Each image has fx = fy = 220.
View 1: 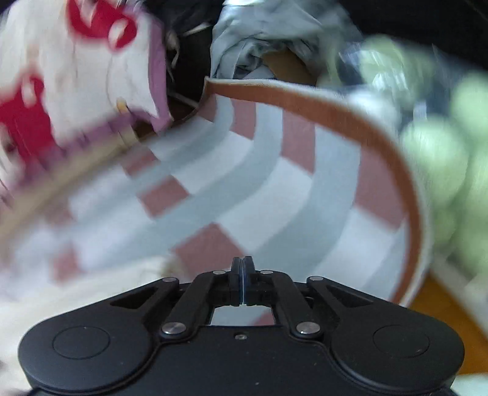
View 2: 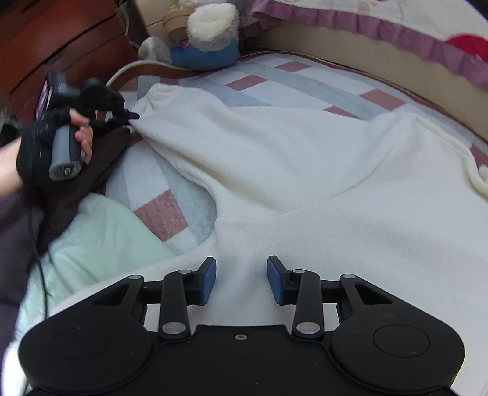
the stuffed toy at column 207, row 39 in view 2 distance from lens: 38cm
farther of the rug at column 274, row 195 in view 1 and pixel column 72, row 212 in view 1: pixel column 72, row 212 in view 1
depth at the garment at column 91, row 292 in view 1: 22cm
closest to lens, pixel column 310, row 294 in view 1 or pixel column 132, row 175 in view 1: pixel column 310, row 294 in view 1
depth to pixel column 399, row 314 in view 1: 5cm
